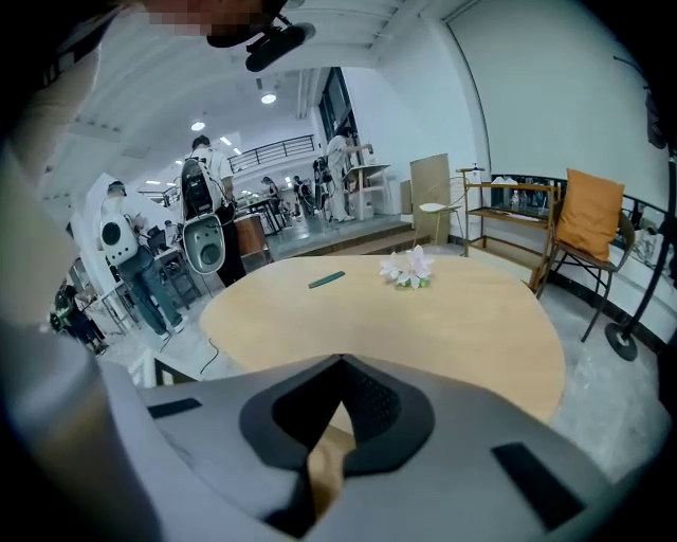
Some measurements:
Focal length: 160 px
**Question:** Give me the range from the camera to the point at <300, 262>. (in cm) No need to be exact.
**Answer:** around 68 centimetres

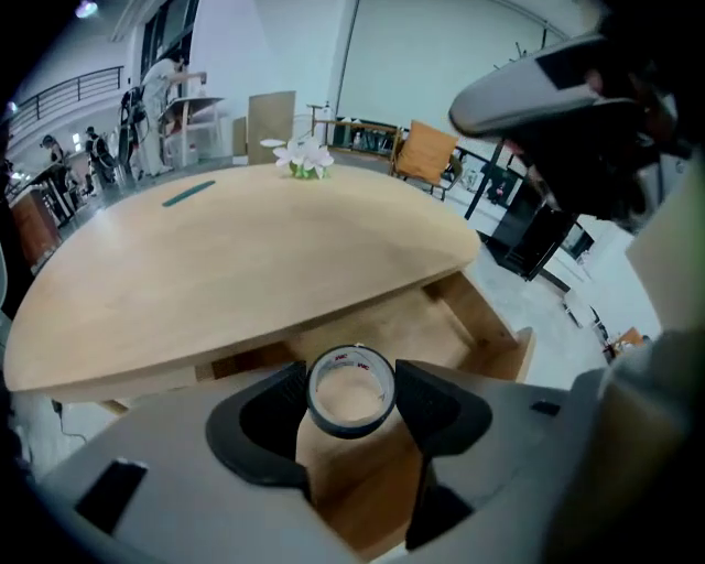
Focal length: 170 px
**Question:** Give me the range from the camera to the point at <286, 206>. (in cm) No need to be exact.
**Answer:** around 19 centimetres

